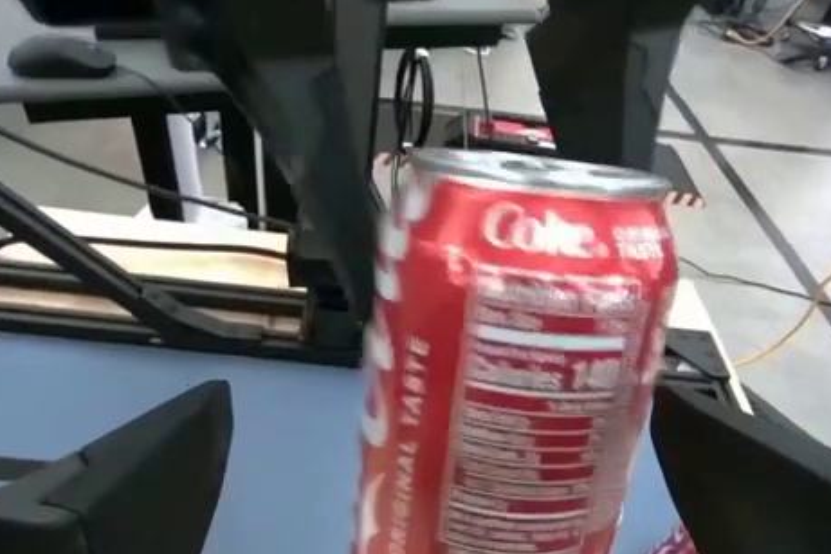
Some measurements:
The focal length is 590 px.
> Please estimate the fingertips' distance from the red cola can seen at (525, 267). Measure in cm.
Approximately 3.0 cm.
